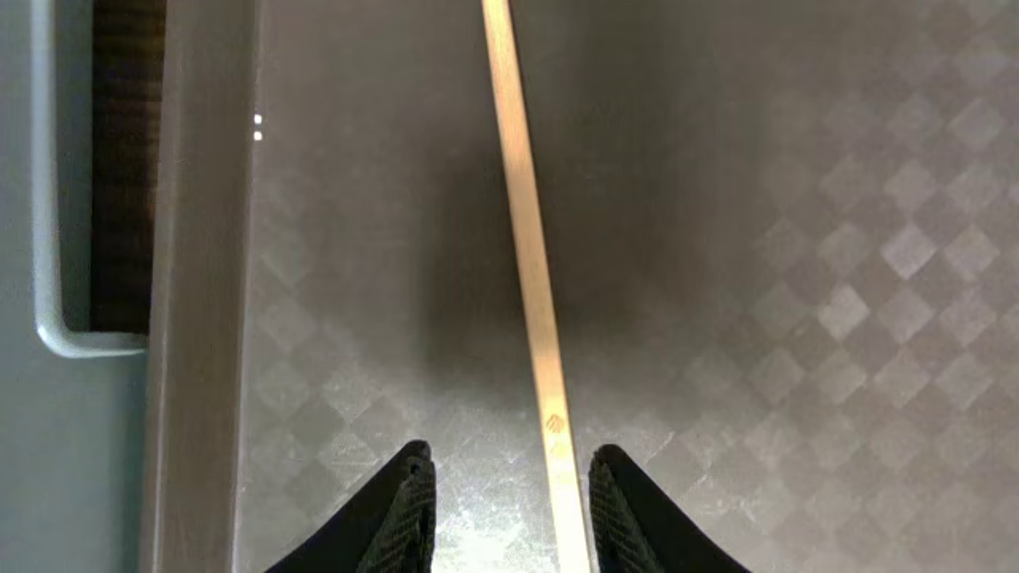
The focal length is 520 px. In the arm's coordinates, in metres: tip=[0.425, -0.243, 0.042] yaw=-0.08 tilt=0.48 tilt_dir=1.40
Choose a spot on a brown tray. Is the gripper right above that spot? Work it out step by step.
Brown tray: pixel (796, 320)
Going straight down, the gripper lands at: (502, 416)
Offset right in the picture ≈ 0.080 m
Offset up in the picture ≈ 0.026 m
Picture right, in the arm's axes = (cos(yaw), sin(yaw)) = (cos(-0.08), sin(-0.08)) = (0.997, -0.080)
Picture up, in the arm's axes = (-sin(yaw), cos(yaw)) = (0.080, 0.997)
Move = offset right × picture right + offset up × picture up = 0.080 × (0.997, -0.080) + 0.026 × (0.080, 0.997) = (0.082, 0.020) m
Target = tip + move = (0.425, -0.243) + (0.082, 0.020) = (0.507, -0.223) m
Distance to move = √(0.082² + 0.020²) = 0.084 m
Lined up (within 0.02 m)? 0.084 ≥ 0.02, so no
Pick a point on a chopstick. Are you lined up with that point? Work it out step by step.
Chopstick: pixel (534, 287)
Going straight down, the gripper lands at: (502, 416)
Offset right in the picture ≈ 0.008 m
Offset up in the picture ≈ 0.035 m
Picture right, in the arm's axes = (cos(yaw), sin(yaw)) = (cos(-0.08), sin(-0.08)) = (0.997, -0.080)
Picture up, in the arm's axes = (-sin(yaw), cos(yaw)) = (0.080, 0.997)
Move = offset right × picture right + offset up × picture up = 0.008 × (0.997, -0.080) + 0.035 × (0.080, 0.997) = (0.011, 0.034) m
Target = tip + move = (0.425, -0.243) + (0.011, 0.034) = (0.436, -0.209) m
Distance to move = √(0.011² + 0.034²) = 0.036 m
Lined up (within 0.02 m)? 0.036 ≥ 0.02, so no
